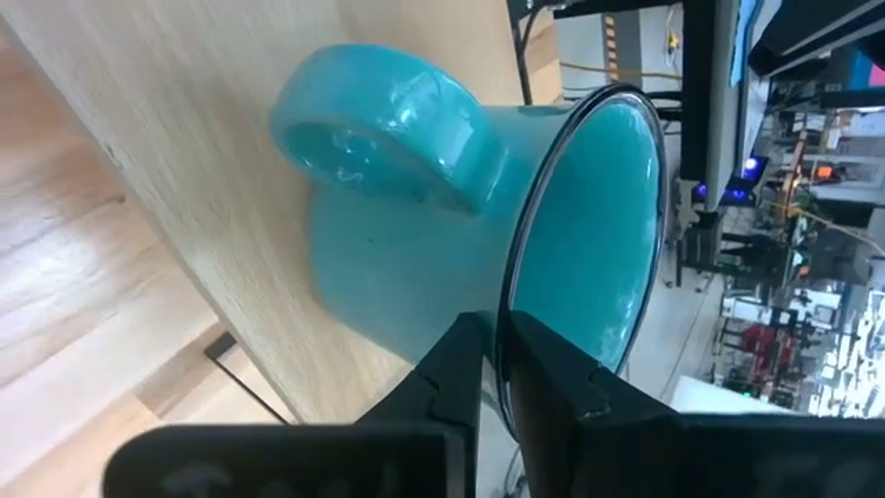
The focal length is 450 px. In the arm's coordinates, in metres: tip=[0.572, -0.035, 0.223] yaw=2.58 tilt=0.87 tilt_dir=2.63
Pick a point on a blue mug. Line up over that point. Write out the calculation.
Blue mug: at (487, 206)
Where the gripper would land: (408, 296)
Error right in the picture: about 0.007 m
Error up in the picture: about 0.027 m
Picture right, in the arm's axes = (cos(yaw), sin(yaw)) = (cos(2.58), sin(2.58)) = (-0.846, 0.533)
Picture up, in the arm's axes = (-sin(yaw), cos(yaw)) = (-0.533, -0.846)
Move = error right * picture right + error up * picture up = 0.007 * (-0.846, 0.533) + 0.027 * (-0.533, -0.846) = (-0.020, -0.019) m
Target = tip + move = (0.572, -0.035) + (-0.020, -0.019) = (0.552, -0.054) m
Distance to move = sqrt((-0.020)^2 + (-0.019)^2) = 0.028 m
Already lined up (within 0.02 m)? 0.028 >= 0.02, so no
